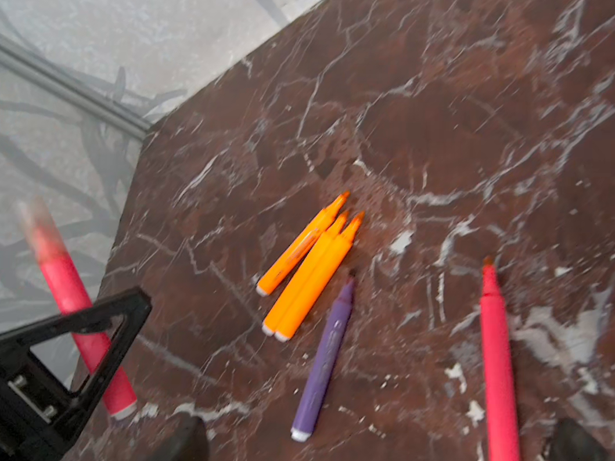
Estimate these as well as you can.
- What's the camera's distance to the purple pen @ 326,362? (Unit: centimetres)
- around 30.5 cm
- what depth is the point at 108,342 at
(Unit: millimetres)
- around 261 mm
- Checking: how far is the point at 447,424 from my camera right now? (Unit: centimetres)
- around 23.6 cm
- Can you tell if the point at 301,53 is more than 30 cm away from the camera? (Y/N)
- Y
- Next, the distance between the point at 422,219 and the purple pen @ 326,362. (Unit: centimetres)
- around 12.6 cm
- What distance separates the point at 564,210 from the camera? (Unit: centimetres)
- around 22.3 cm
